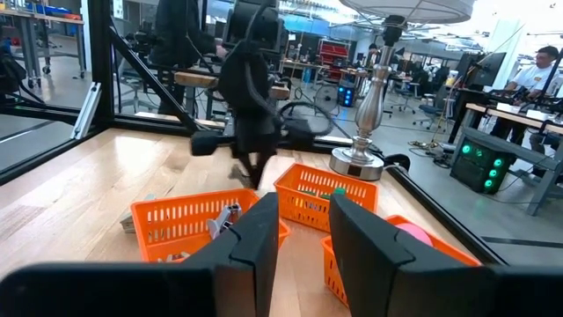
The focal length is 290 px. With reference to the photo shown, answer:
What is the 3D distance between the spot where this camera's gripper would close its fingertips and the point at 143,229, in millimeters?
279

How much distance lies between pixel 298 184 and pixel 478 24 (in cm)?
474.2

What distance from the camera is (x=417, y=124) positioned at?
435.3cm

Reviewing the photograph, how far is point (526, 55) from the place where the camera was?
3508mm

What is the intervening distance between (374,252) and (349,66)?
458.9 cm

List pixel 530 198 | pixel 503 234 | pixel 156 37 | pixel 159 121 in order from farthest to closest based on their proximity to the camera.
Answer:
pixel 530 198 → pixel 503 234 → pixel 156 37 → pixel 159 121

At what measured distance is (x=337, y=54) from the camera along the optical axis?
425.1 centimetres

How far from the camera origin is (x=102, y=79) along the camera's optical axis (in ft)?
2.207

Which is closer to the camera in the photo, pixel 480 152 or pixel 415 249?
pixel 415 249

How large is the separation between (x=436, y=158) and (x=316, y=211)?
11.966 ft

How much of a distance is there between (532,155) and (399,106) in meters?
2.013

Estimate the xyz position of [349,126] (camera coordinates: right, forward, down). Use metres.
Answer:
(0.899, 3.747, -0.409)

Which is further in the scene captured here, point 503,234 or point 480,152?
point 480,152

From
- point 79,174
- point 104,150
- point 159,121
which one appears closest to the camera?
point 79,174

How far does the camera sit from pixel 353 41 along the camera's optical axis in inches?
166.63

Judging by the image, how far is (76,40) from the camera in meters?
4.357

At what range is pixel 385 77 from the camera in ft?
2.041

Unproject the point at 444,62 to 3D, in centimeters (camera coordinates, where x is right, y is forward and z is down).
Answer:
(242.1, 419.7, -141.1)

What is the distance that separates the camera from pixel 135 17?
3217 millimetres

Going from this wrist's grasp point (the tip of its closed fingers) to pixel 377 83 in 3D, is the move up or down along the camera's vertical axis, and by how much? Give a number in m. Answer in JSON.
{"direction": "up", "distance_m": 0.181}

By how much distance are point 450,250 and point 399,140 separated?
12.528ft

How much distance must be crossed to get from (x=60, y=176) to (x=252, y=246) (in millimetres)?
527

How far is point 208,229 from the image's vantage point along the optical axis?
363 mm

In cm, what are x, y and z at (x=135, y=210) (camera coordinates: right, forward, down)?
(-15.9, 31.0, 5.7)

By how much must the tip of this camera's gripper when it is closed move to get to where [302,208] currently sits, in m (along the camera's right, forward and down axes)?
(0.021, 0.321, 0.057)

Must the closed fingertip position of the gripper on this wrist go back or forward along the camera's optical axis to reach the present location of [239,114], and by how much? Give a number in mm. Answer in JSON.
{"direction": "forward", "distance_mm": 270}

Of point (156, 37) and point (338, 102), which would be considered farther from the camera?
point (338, 102)
